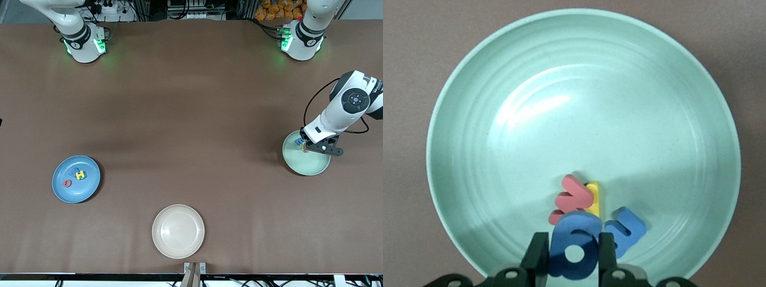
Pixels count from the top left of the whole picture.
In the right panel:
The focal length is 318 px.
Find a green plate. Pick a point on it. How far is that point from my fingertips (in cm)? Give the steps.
Where the fingertips would meet: at (572, 260), depth: about 16.4 cm
Green plate: at (475, 88), depth: about 21.0 cm
Forward = object depth - fingertip depth = 21.0 - 16.4 = 4.6 cm
Right of the fingertips: about -6.7 cm
Down from the fingertips: about -9.7 cm
Total distance = sqrt(forward^2 + right^2 + down^2) = sqrt(4.6^2 + (-6.7)^2 + (-9.7)^2) = 12.7 cm
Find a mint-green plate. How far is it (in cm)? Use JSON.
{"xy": [582, 157], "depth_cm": 22.2}
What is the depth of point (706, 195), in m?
0.209
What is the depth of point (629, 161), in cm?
22.0
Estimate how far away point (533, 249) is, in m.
0.141
